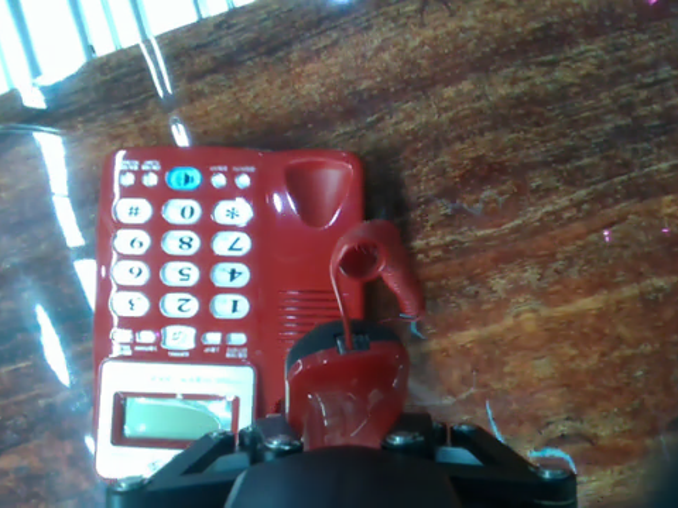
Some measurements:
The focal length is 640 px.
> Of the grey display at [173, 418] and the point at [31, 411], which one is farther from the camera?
The point at [31, 411]
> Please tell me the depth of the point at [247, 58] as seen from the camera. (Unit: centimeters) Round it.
Approx. 41 cm
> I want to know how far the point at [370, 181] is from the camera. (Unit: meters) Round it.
Approx. 0.41 m
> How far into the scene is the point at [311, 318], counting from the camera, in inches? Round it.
Approx. 15 in
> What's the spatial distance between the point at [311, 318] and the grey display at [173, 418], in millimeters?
Approx. 101 mm
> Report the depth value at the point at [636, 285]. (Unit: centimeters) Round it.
Approx. 40 cm
